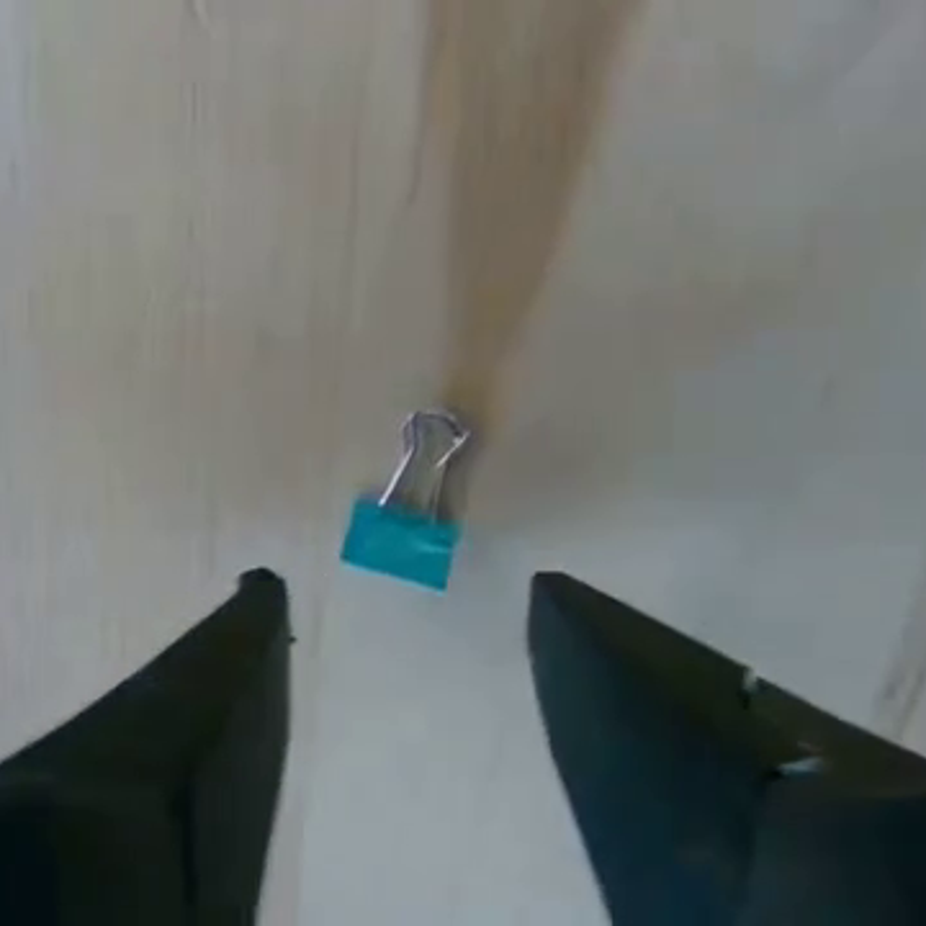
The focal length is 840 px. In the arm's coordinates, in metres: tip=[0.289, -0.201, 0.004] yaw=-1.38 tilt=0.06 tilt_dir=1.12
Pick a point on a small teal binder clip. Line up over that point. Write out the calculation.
Small teal binder clip: pixel (399, 538)
Where the gripper would land: (423, 577)
Error right in the image ≈ -0.004 m
Error up in the image ≈ 0.006 m
Image right, in the arm's axes = (cos(yaw), sin(yaw)) = (cos(-1.38), sin(-1.38)) = (0.190, -0.982)
Image up, in the arm's axes = (-sin(yaw), cos(yaw)) = (0.982, 0.190)
Move = error right × image right + error up × image up = -0.004 × (0.190, -0.982) + 0.006 × (0.982, 0.190) = (0.005, 0.005) m
New position = tip + move = (0.289, -0.201) + (0.005, 0.005) = (0.294, -0.196) m
Distance to move = √(0.005² + 0.005²) = 0.007 m
Lined up before the move (within 0.02 m)? 0.007 < 0.02, so yes
